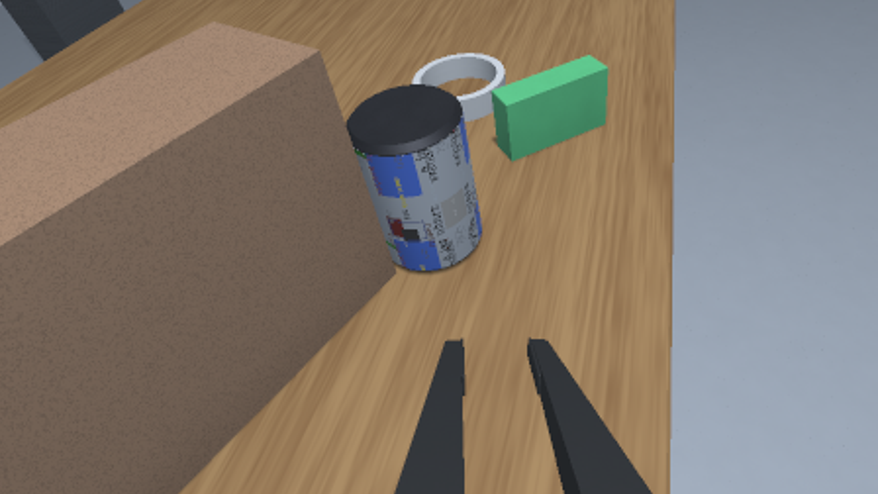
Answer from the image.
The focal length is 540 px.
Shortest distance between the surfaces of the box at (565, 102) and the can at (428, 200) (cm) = 6.5 cm
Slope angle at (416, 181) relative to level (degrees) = 90°
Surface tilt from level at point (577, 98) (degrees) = 90°
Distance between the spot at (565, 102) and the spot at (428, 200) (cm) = 17.3 cm
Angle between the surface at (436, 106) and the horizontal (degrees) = 0°
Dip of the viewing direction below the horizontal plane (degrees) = 46°
